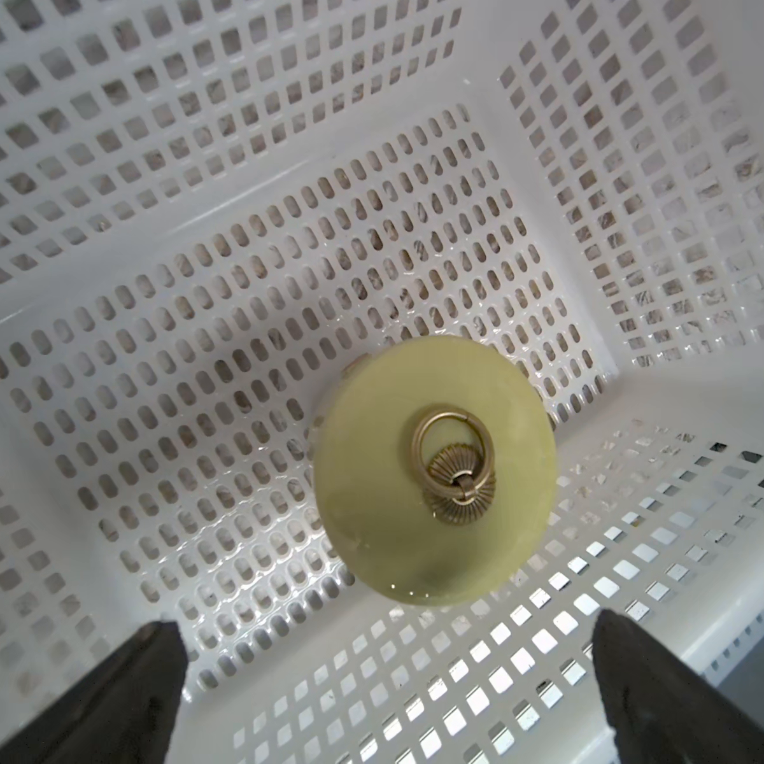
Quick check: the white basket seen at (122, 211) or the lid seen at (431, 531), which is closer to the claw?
The lid.

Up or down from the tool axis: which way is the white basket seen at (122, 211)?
Up.

